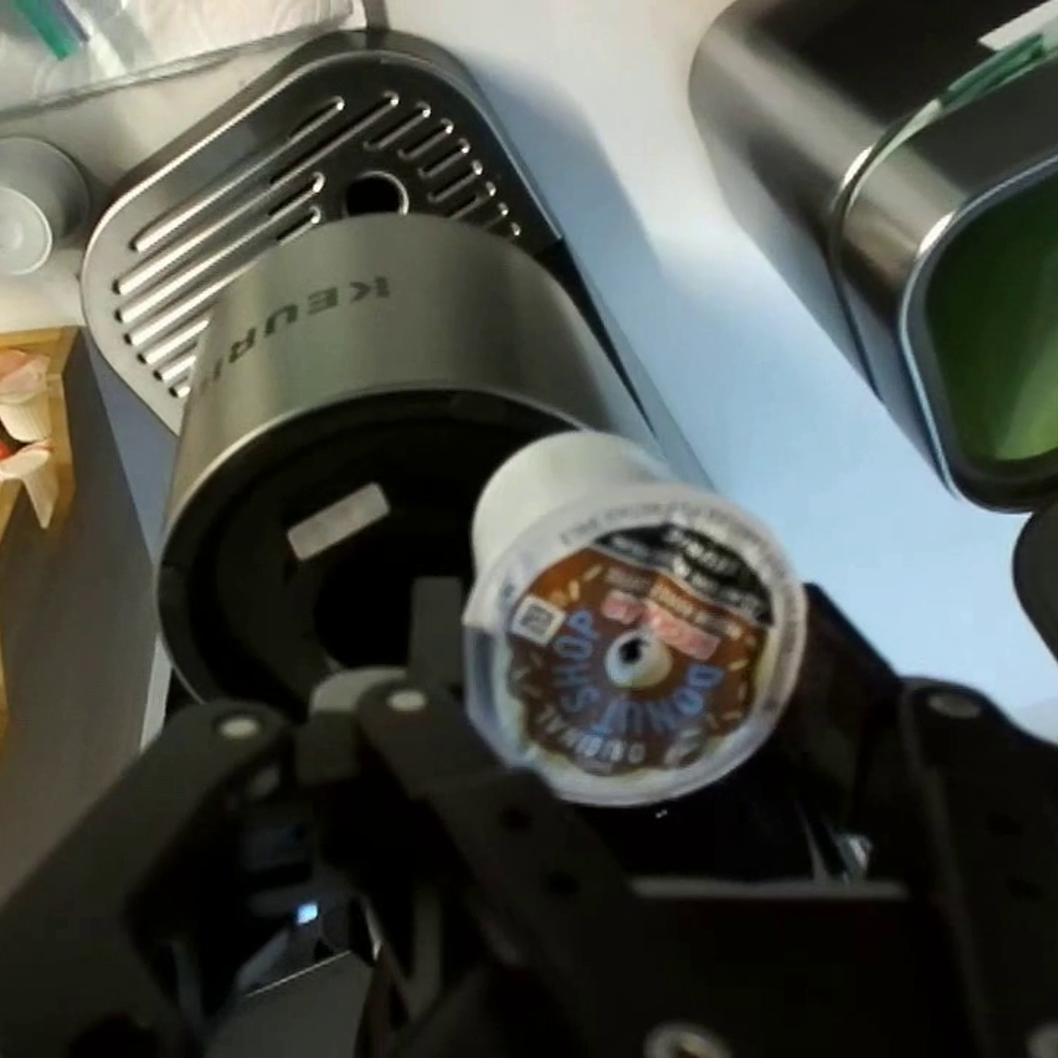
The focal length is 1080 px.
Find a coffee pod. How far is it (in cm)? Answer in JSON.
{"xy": [634, 622], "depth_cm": 14.8}
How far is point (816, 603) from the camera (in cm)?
15.4
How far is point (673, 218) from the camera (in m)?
0.506
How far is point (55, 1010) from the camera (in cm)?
8.0
